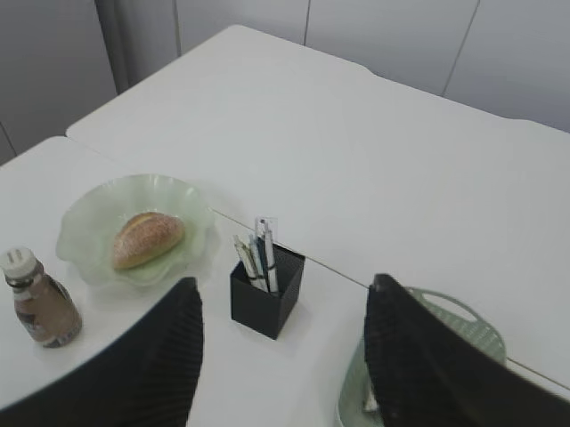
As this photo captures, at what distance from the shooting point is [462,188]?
0.812m

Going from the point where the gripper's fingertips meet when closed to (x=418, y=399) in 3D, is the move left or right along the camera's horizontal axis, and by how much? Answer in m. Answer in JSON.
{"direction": "right", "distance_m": 0.025}

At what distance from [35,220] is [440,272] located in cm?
65.3

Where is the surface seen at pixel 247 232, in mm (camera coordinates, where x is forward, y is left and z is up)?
(718, 65, -60)

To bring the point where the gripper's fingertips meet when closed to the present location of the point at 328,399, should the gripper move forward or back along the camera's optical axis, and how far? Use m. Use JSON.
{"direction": "forward", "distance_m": 0.422}

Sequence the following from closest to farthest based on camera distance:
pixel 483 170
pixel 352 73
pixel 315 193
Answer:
pixel 315 193 < pixel 483 170 < pixel 352 73

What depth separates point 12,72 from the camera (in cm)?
126.1

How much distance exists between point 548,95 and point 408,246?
0.572m

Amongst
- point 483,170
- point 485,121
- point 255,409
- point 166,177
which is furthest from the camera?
point 485,121

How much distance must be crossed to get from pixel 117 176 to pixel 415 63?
764mm

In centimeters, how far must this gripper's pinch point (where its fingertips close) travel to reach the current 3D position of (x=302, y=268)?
45.7

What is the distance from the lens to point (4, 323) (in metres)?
0.589

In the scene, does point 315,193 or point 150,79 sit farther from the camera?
point 150,79

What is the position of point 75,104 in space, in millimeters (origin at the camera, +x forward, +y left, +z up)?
(1492, 716, 311)

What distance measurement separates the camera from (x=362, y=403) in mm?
529

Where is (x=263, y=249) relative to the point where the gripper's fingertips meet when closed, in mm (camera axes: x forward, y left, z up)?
(449, 30, -44)

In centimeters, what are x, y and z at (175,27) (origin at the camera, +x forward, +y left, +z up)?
(142.8, 36.3, 55.0)

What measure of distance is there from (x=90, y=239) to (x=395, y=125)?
63.5cm

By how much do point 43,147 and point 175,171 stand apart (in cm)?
26.2

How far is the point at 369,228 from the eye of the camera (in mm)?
737

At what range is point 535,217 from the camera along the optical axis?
76.9cm

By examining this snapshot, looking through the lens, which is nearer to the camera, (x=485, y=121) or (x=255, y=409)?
(x=255, y=409)

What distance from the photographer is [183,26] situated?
1.381m

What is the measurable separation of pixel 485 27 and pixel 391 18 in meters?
0.213

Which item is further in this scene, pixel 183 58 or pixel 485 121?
pixel 183 58

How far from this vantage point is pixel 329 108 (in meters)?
0.971

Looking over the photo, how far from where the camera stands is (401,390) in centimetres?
9.1
